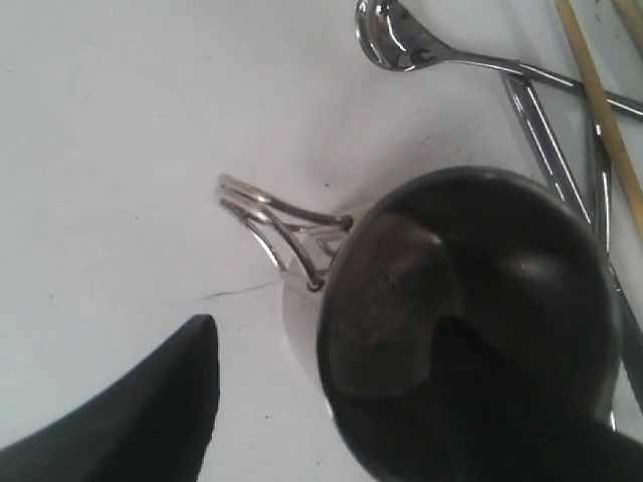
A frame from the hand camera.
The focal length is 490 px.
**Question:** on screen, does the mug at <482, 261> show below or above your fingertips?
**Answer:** Above

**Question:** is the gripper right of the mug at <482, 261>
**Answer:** No

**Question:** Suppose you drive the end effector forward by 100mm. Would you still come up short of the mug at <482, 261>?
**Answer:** No

